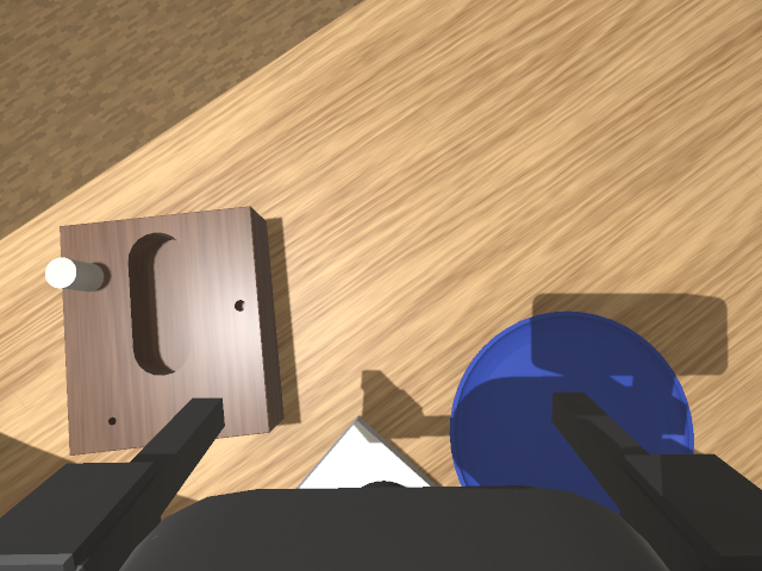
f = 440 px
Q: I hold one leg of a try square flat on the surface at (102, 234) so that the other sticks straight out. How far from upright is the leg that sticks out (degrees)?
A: 0
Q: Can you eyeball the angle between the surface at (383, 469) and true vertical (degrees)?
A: 90
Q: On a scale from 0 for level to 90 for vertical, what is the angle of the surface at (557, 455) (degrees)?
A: 0
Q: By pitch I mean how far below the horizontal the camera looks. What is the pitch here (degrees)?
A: 85
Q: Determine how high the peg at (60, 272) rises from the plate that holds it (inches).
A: 1
